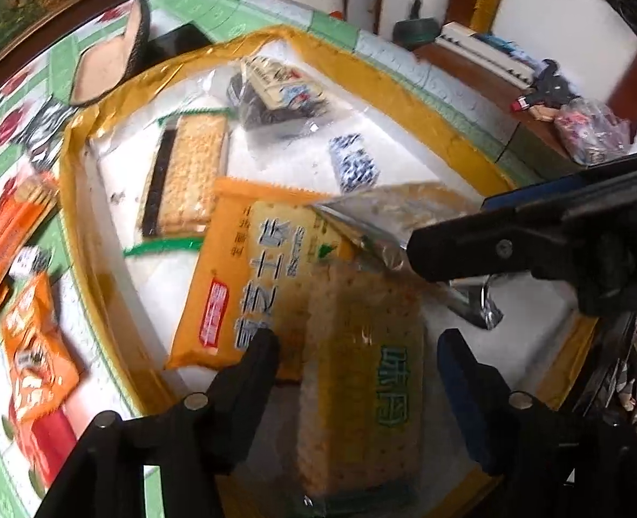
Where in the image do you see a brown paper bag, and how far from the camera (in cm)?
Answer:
No brown paper bag in view, so I can't say.
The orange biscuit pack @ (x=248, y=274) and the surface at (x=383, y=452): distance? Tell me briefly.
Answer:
8.9 centimetres or so.
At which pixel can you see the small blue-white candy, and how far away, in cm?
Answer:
(x=353, y=161), 17.9 centimetres
